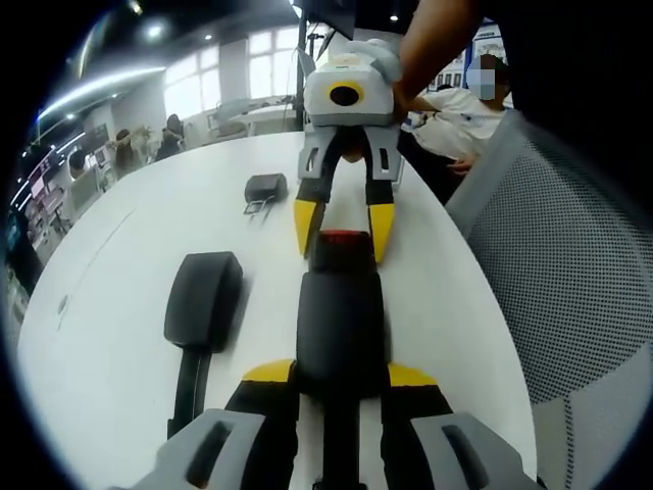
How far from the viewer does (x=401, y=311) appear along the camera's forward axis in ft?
0.50

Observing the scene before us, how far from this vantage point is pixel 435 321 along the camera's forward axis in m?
0.15

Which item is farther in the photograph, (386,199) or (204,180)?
(204,180)

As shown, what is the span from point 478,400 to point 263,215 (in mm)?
271

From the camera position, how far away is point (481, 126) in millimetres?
702

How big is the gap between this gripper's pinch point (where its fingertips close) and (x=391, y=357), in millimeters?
35

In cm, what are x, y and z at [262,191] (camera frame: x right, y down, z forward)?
(-9.2, -8.8, 24.9)

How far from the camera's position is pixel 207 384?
106mm

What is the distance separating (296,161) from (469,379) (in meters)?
0.42

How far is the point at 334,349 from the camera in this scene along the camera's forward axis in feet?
0.32

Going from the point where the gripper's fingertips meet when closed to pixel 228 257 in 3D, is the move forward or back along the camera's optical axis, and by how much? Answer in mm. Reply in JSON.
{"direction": "forward", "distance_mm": 34}

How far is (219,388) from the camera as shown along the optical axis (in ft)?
0.35

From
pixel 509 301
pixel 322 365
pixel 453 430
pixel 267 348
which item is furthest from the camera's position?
pixel 509 301

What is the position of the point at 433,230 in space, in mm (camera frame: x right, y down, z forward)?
(111, -36, 228)

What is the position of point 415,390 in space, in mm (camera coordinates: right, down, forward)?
(34, 55, 76)

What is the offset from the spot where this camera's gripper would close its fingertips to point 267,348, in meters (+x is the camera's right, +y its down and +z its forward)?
(-0.049, -0.001, 0.014)

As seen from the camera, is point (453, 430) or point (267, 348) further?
point (267, 348)

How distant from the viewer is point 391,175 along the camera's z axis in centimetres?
17.3

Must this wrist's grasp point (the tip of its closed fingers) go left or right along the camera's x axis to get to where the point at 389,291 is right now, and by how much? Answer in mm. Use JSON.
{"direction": "right", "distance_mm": 38}

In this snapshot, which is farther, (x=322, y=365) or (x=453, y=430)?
(x=322, y=365)

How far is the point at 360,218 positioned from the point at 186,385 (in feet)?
0.74

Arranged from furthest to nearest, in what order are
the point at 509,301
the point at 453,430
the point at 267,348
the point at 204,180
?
the point at 204,180 → the point at 509,301 → the point at 267,348 → the point at 453,430

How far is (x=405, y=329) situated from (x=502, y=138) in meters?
0.27

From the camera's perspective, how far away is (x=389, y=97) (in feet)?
0.47

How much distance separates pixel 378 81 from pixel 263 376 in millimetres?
219

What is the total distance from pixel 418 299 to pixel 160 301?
22.7 cm

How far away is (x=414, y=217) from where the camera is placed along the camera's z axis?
0.797 ft
